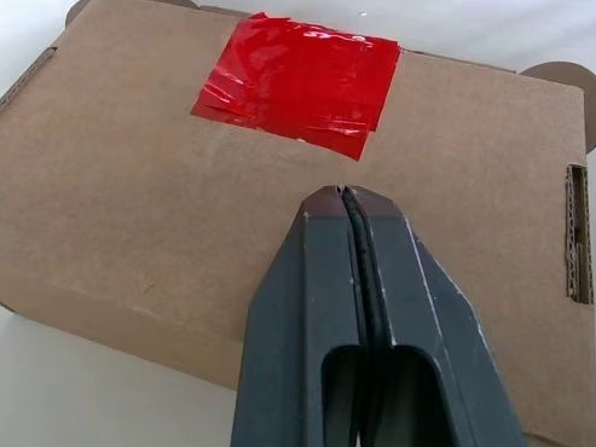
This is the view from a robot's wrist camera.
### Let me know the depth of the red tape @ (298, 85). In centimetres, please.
In camera coordinates, the red tape @ (298, 85) has a depth of 11.9 centimetres.

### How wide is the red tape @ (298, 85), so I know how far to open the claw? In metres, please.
The width of the red tape @ (298, 85) is 0.044 metres.

